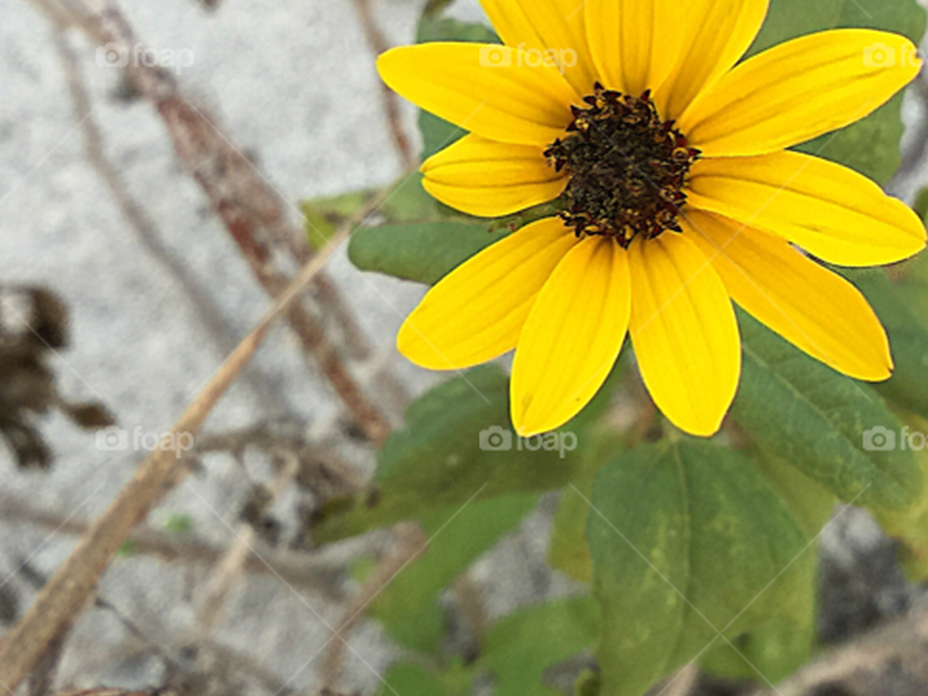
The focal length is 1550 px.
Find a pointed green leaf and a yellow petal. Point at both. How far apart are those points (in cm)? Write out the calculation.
Pointed green leaf: at (459, 457), depth ≈ 20.4 cm
Yellow petal: at (810, 206), depth ≈ 16.8 cm
Gap in the image plane ≈ 5.1 cm
Depth gap = 20.4 - 16.8 = 3.6 cm
Straight-line distance = sqrt(gap in the image plane^2 + depth gap^2) = sqrt(5.1^2 + 3.6^2) = 6.2 cm
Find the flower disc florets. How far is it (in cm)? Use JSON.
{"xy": [622, 167], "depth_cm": 17.4}
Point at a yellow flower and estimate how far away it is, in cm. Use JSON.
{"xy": [647, 167], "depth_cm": 17.6}
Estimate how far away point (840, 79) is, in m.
0.167
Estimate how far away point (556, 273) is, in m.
0.174
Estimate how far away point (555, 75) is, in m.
0.178
